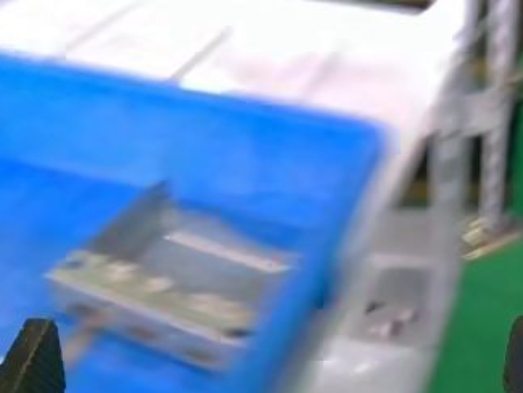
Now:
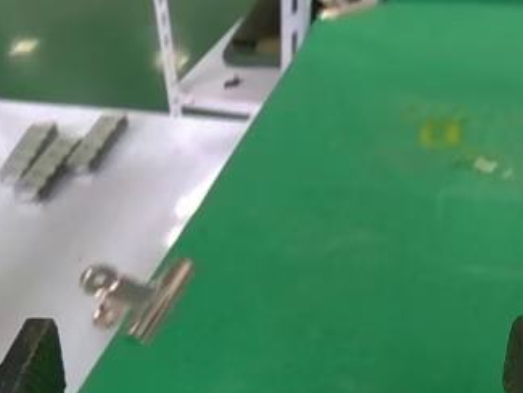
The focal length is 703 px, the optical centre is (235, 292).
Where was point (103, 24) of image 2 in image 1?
hidden
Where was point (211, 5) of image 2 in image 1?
hidden
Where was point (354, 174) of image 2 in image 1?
out of view
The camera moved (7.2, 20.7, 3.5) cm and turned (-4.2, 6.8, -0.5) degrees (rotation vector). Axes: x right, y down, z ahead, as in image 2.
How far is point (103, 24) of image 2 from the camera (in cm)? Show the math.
Match in image 1: hidden, so can't triangulate
Depth ≈ 281.7 cm
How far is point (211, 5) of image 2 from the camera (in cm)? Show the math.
Match in image 1: hidden, so can't triangulate
Depth ≈ 270.9 cm
